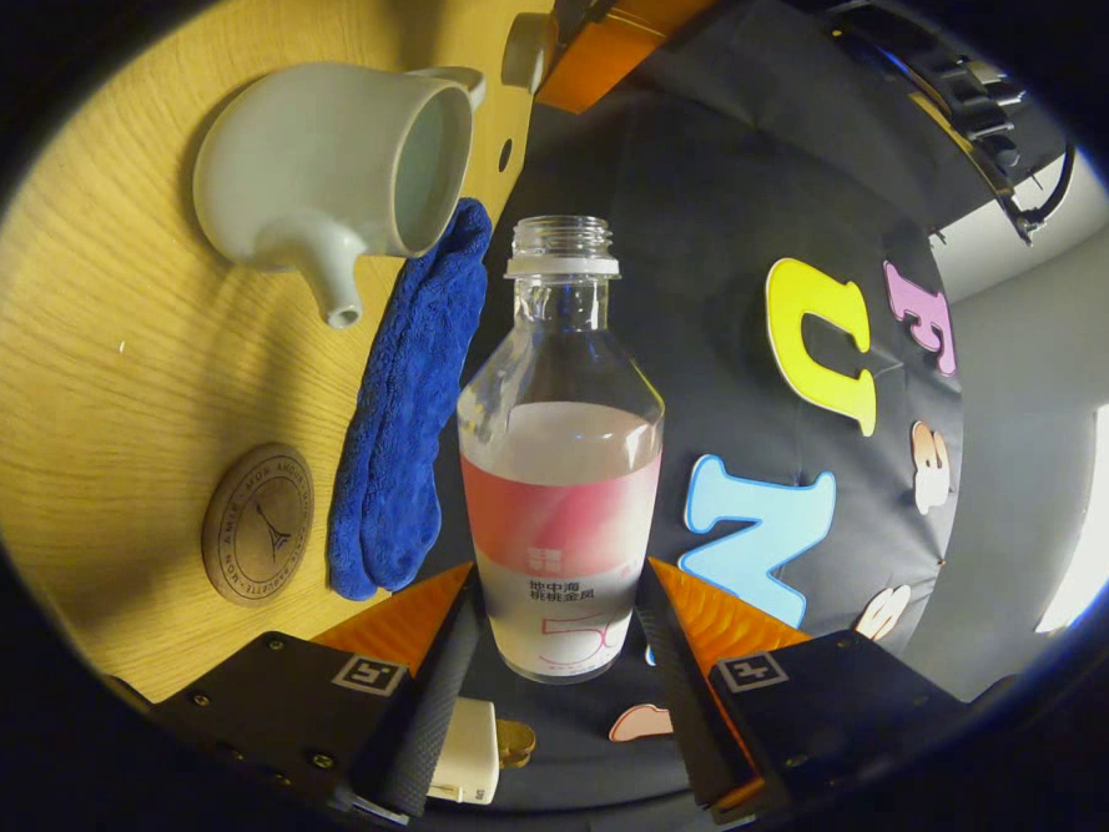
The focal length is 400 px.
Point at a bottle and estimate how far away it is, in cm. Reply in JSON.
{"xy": [558, 406], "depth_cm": 9.0}
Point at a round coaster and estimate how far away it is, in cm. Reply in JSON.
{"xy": [258, 515], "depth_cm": 13.6}
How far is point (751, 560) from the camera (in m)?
0.470
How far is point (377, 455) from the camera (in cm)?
24.5
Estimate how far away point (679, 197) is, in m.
0.596
